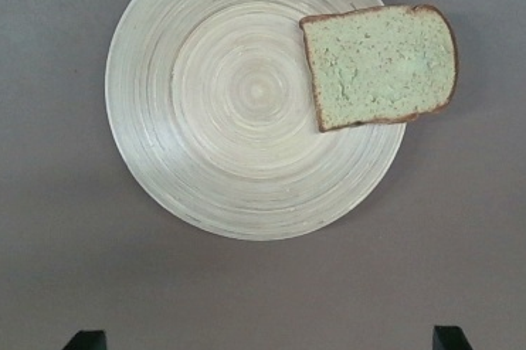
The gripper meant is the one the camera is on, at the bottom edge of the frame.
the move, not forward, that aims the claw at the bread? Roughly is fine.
Translate 8 cm right and 9 cm up.
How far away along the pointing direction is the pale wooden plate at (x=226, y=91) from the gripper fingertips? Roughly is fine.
Around 42 cm forward.
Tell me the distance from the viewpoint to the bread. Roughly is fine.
52 cm or so.
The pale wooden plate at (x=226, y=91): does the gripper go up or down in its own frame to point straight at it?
Go up.
